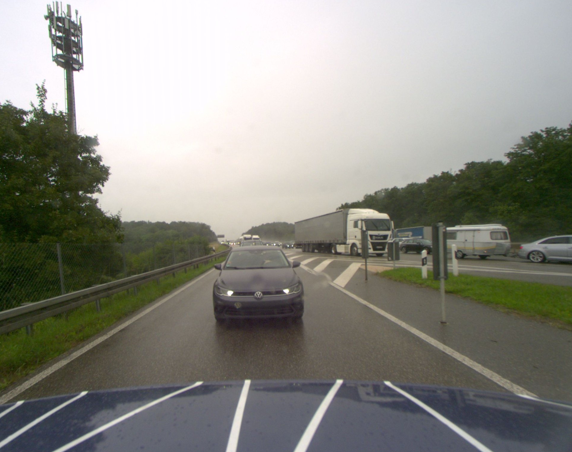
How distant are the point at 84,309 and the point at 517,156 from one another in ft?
292

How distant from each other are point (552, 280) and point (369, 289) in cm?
555

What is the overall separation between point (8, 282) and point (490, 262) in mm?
22460

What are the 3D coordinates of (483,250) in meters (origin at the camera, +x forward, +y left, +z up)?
(18.32, -11.70, -1.59)

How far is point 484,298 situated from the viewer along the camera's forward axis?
703cm

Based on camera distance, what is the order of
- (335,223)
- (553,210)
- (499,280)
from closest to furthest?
(499,280) < (335,223) < (553,210)

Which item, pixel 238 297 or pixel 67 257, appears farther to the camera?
pixel 67 257

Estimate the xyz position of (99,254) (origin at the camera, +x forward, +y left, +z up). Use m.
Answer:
(7.81, 5.94, -0.88)

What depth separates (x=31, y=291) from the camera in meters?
5.99

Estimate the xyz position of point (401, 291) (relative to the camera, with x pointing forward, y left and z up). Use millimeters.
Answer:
(8574, -3340, -1978)

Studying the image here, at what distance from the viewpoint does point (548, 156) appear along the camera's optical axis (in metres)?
65.4

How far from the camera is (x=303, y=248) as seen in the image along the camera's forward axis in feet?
114

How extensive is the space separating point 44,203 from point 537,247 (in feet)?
68.3

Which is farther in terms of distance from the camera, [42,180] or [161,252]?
[161,252]

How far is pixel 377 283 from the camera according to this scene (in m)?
9.85

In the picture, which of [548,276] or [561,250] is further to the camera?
[561,250]

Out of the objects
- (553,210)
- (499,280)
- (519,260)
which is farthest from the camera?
(553,210)

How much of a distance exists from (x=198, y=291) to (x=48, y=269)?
459 cm

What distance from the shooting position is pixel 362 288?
29.4ft

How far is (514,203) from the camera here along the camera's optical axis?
227 ft

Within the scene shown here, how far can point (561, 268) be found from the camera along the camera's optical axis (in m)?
13.7

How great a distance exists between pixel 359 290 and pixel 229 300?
539 centimetres

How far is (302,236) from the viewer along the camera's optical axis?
114ft
